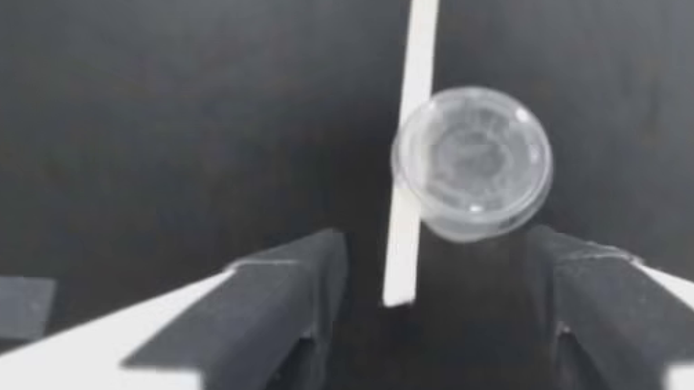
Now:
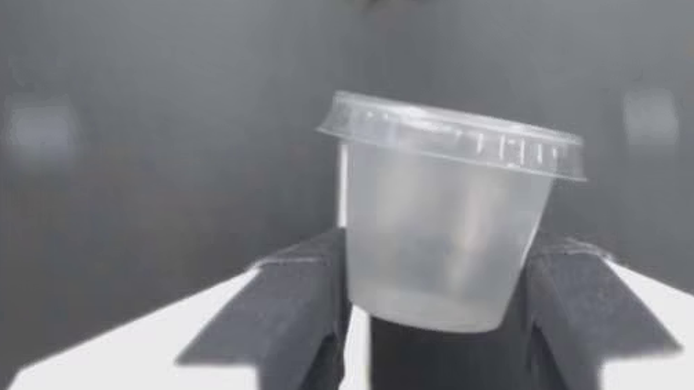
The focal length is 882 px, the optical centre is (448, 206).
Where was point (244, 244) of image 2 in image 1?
[325, 1]
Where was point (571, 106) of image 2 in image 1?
out of view
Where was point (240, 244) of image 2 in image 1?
[321, 0]
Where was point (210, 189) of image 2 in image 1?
out of view
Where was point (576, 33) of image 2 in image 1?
out of view
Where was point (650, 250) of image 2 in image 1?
out of view
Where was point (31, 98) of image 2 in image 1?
out of view
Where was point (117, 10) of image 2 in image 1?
out of view
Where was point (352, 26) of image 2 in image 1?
out of view
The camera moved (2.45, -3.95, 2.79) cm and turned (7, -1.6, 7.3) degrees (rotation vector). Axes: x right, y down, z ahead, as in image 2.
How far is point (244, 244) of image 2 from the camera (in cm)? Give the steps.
Same point in image 1: (325, 1)
Lens distortion: small
With the camera's turn undone = (325, 1) rotated by (-7, 1.6, -7.3) degrees = (334, 127)
Parallax in y = 127 - 244 = -117 px
Pixels from centre = 127 - 206 = -79 px
Depth = (focal length · move down - pixels from centre · move ahead) / parallax = (882 · (-3.95) - (-79) · 2.79) / (-117) = (-3483.9 - (-220.41)) / (-117) = -3263.49 / (-117) = 27.9 cm
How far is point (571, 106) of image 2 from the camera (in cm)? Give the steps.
Same point in image 1: out of view, so can't triangulate
Depth ≈ 30.5 cm
